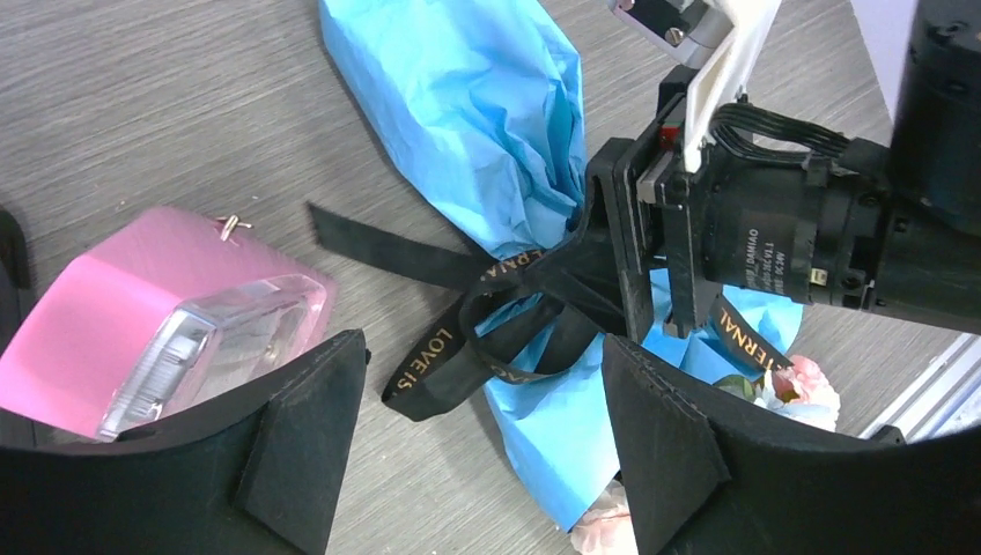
Which side edge of the frame is the pink case at <96, 343> farthest from: left or right?

Right.

Suppose the picture were reflected as in a mirror. Where would the gripper sit relative to the pink metronome at <182, 309>, right or left?

Left.

